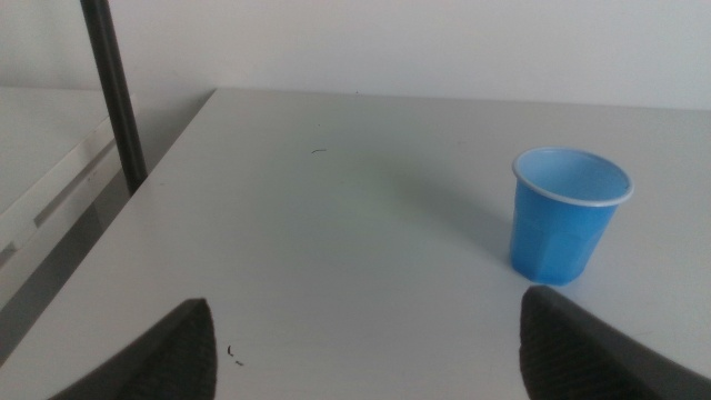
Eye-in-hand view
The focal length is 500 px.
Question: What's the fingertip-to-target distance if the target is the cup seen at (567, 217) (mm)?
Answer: That's about 234 mm.

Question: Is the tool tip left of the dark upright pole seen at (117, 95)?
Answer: no

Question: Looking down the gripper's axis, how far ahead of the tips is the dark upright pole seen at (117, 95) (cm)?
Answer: 32.3 cm.

